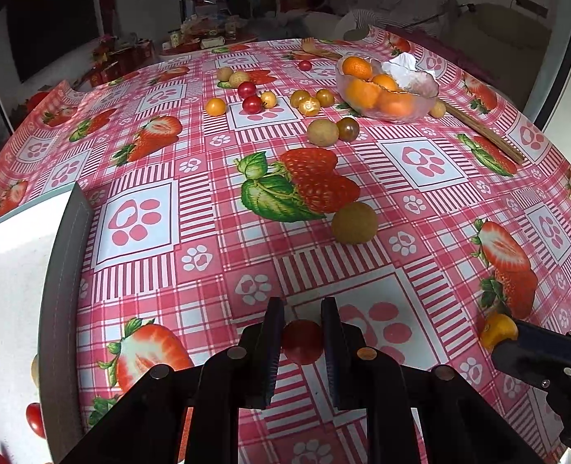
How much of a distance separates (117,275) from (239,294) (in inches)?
3.34

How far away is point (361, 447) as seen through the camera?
83mm

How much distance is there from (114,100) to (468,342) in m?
0.556

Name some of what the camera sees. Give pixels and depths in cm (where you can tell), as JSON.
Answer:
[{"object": "wooden stick", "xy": [483, 131], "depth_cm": 24.6}, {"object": "dark tomato", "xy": [347, 128], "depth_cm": 20.3}, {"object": "white tray", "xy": [8, 329]}, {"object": "red cherry tomato", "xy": [302, 342], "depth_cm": 10.9}, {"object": "round tan fruit", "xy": [354, 223], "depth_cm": 14.1}]

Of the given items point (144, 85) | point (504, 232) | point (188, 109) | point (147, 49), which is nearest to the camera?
point (504, 232)

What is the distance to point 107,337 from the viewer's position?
4.48 inches

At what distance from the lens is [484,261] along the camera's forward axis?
0.142m

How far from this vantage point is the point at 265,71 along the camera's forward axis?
13.40 inches

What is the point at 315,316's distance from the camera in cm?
12.5

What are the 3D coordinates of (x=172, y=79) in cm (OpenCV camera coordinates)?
(-19.9, -26.3, 34.9)

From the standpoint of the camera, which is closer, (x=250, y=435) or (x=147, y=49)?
(x=250, y=435)

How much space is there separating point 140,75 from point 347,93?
0.457 m

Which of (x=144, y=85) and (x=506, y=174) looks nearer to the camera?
(x=506, y=174)

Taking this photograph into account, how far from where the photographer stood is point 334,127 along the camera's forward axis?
19.6 centimetres

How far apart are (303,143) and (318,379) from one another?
0.604 feet

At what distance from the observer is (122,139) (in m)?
0.240

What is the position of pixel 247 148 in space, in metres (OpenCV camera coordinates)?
(-0.033, -0.073, 0.211)

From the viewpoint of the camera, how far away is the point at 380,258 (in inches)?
5.75
